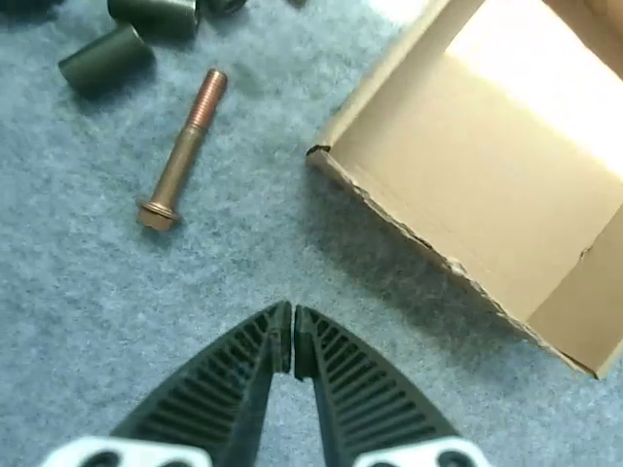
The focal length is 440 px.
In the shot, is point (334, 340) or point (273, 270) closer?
point (334, 340)

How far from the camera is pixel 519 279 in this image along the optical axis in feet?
0.746

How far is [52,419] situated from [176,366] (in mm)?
60

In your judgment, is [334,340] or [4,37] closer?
[334,340]

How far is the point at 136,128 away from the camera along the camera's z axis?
0.191m

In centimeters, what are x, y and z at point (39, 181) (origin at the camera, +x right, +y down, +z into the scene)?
(-12.1, -2.2, 18.8)

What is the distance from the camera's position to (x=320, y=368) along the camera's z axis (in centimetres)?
10.1

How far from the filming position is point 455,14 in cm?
20.9

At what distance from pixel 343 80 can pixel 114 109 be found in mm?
102

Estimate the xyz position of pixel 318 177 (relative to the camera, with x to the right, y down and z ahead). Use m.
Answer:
(-0.002, -0.027, 0.206)

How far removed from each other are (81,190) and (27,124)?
3.4cm

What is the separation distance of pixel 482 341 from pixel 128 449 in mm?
197

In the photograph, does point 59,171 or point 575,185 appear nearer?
point 59,171

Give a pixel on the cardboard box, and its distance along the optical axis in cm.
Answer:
(506,210), 22.2 cm

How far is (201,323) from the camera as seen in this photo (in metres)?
0.205

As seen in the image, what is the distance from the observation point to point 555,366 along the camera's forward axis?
0.777ft

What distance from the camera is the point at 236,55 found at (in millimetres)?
196

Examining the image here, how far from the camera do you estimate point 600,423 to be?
24.6cm
